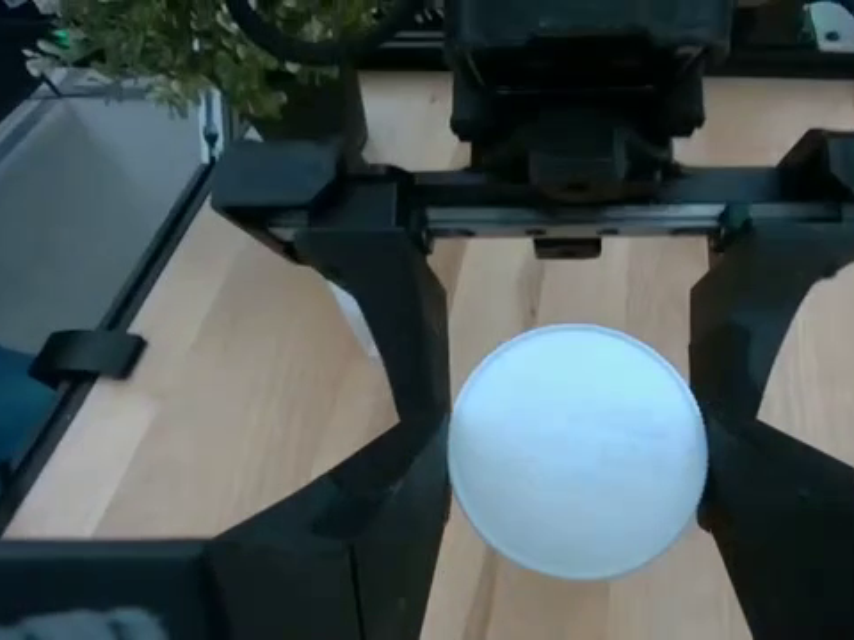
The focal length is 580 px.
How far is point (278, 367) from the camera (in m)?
0.302
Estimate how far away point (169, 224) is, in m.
0.367
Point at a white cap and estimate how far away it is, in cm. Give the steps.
Location: (575, 436)
Endpoints: (578, 326), (578, 578)
Span in the image = 578 - 326 = 252 px
Physical span ≈ 4.3 cm
Depth = focal length · physical span / span in the image = 580 · 4.3 / 252 = 9.9 cm
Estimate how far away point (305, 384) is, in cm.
29.5
